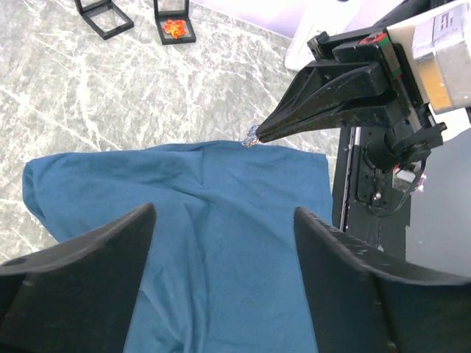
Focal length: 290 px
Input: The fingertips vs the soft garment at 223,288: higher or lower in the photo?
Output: Higher.
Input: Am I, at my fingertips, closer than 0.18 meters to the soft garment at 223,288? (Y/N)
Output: N.
